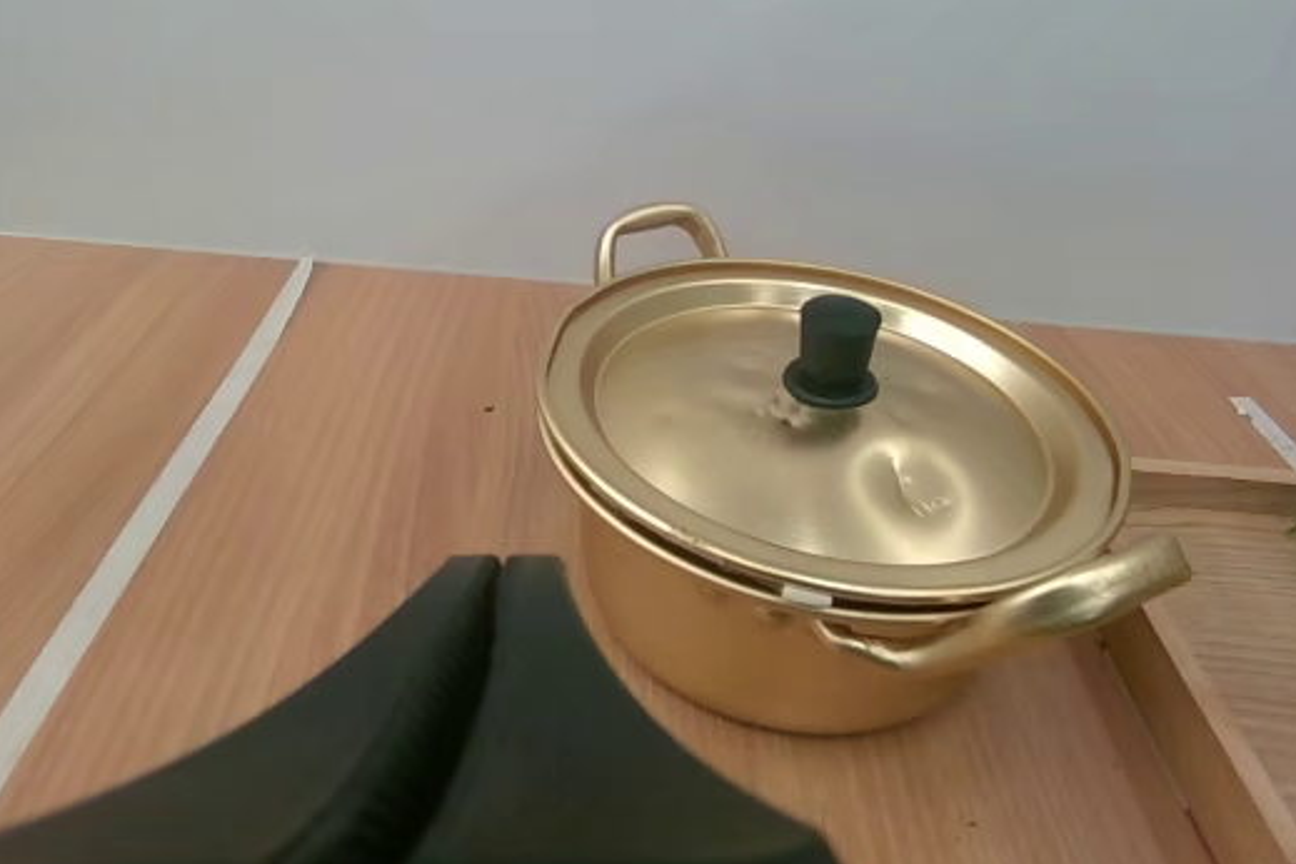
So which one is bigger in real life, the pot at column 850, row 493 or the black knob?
the pot
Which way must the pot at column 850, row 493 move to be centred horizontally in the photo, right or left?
left
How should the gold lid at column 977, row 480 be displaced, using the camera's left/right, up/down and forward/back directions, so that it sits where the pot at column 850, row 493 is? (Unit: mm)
left: 36 mm, down: 2 mm and back: 9 mm
